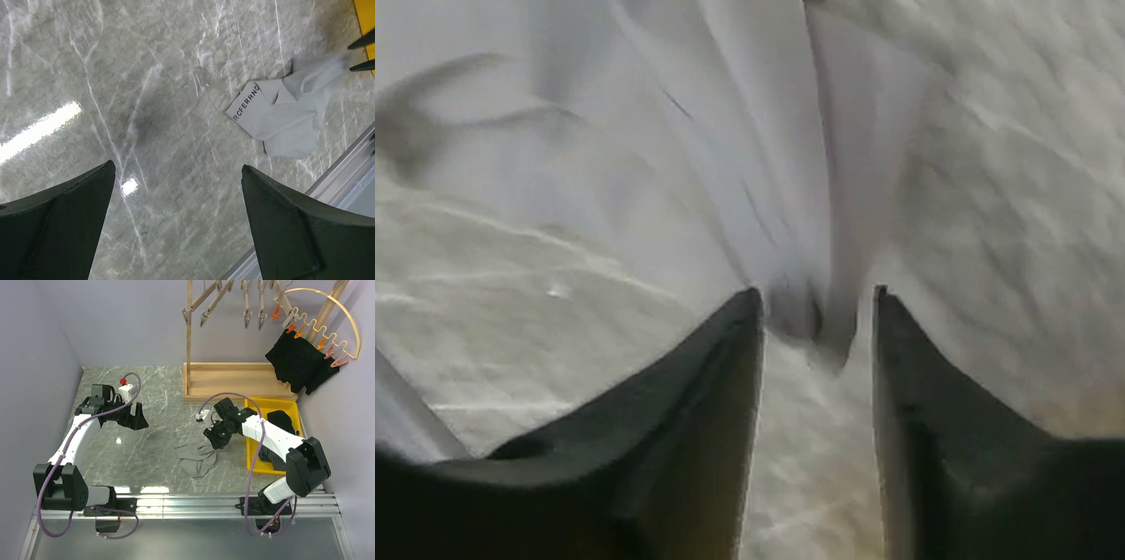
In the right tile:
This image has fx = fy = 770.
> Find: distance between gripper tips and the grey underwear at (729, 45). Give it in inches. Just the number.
2.8
